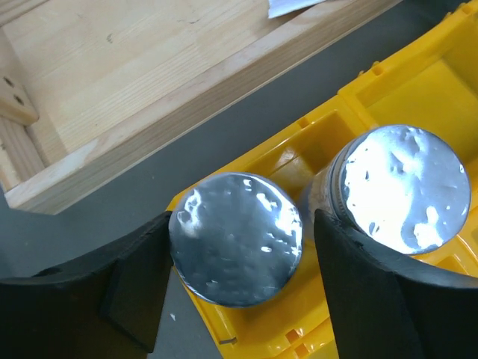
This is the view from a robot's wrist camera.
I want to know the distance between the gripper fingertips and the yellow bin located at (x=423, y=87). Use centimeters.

25.4 centimeters

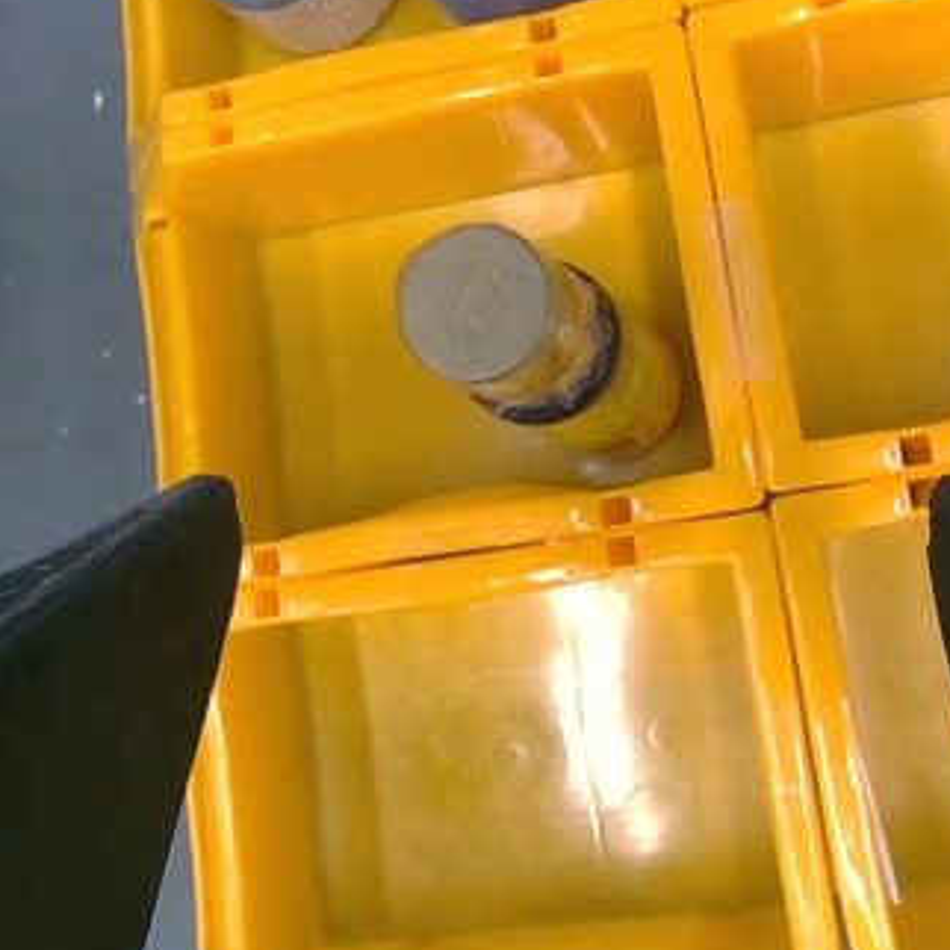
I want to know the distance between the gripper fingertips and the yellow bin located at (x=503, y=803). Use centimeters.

22.5 centimeters

